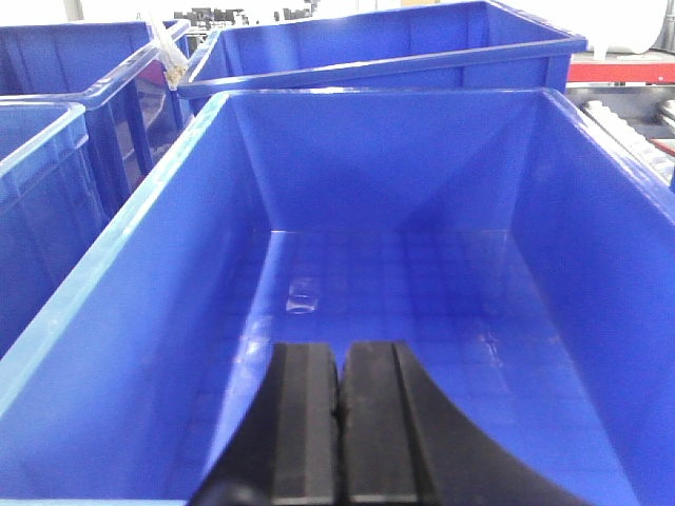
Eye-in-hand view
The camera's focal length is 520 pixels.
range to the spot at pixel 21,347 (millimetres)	234
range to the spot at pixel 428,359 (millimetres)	441
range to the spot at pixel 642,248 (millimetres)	344
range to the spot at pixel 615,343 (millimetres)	372
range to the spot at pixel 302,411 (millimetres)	87
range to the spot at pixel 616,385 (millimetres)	369
